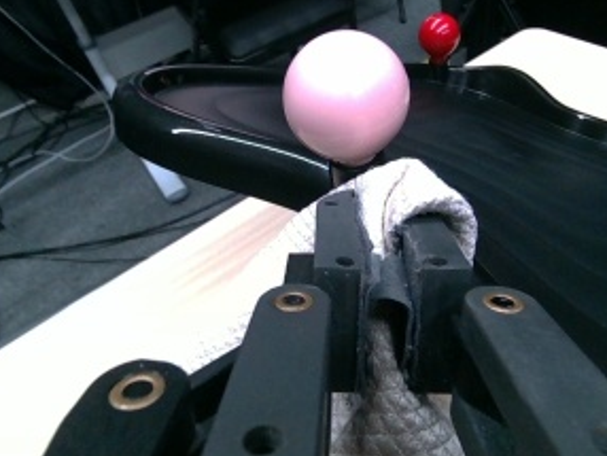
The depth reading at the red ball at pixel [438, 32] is 0.346 m.
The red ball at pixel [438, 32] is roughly 0.030 m across.
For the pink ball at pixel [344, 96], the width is 0.029 m.
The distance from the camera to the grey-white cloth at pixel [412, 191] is 0.101 m.
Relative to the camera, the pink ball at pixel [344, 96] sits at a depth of 0.099 m.
